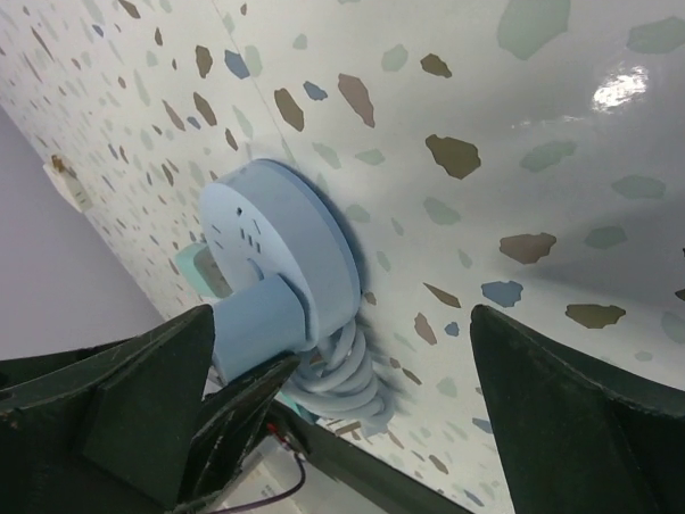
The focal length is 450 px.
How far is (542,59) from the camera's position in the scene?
10.9 centimetres

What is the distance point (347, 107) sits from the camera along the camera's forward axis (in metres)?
0.164

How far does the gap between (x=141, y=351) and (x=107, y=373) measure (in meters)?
0.013

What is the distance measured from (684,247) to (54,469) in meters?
0.143

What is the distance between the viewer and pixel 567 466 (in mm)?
85

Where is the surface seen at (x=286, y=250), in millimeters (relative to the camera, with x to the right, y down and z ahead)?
(-25, -3, 198)

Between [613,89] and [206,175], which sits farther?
[206,175]

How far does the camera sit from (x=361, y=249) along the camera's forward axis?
0.215m

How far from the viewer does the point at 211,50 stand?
0.200m

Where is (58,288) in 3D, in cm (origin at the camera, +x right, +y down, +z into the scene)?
(-44.8, 4.9, 70.2)

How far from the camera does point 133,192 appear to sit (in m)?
0.420

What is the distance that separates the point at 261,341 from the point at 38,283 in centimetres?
65.2

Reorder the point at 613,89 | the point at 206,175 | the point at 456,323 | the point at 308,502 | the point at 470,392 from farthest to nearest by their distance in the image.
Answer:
1. the point at 308,502
2. the point at 206,175
3. the point at 470,392
4. the point at 456,323
5. the point at 613,89

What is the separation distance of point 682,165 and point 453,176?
0.064 metres

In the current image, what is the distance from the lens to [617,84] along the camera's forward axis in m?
0.101

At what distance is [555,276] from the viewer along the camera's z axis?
0.146 metres

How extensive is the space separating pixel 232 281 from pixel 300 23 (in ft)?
0.529

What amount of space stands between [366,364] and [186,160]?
17.4 cm

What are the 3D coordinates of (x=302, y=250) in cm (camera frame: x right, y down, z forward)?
(-1.8, -0.3, 19.7)

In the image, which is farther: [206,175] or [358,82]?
[206,175]

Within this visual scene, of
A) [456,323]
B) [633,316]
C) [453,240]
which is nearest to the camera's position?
[633,316]

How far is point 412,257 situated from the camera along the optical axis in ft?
0.629

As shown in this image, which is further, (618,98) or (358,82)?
(358,82)
